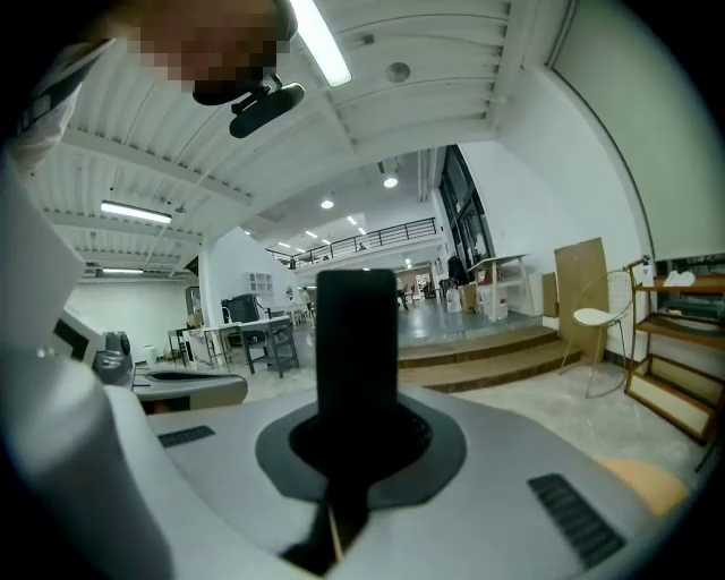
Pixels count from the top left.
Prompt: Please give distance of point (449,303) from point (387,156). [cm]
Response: 269.0

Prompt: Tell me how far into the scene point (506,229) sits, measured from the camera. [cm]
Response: 210.4

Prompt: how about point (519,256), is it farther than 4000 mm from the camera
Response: No

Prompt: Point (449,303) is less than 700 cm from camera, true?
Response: Yes

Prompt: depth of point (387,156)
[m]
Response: 1.938

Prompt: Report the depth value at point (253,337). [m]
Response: 3.070

